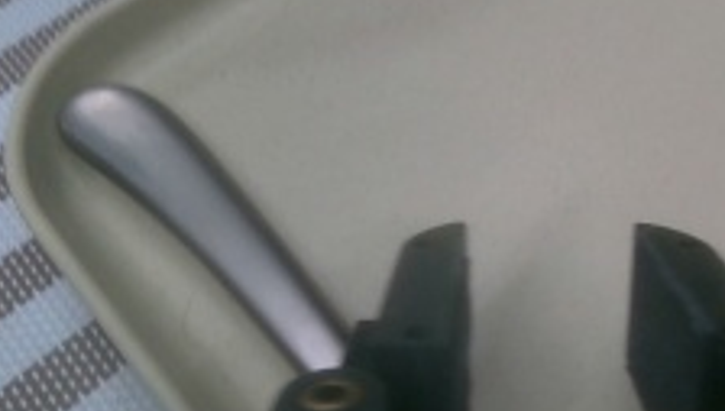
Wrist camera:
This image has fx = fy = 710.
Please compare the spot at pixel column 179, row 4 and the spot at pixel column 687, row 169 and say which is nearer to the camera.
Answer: The spot at pixel column 687, row 169
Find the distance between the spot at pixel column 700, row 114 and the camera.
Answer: Around 13.7 centimeters
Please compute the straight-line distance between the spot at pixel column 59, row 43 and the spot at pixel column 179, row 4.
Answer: Around 2.4 centimeters
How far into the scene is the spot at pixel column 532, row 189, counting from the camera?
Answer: Around 13.6 centimeters
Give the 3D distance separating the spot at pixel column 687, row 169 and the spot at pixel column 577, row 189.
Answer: Around 2.3 centimeters
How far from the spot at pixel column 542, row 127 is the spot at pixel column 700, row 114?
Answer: Around 3.3 centimeters
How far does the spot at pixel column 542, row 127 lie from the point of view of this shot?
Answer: Around 14.1 centimeters
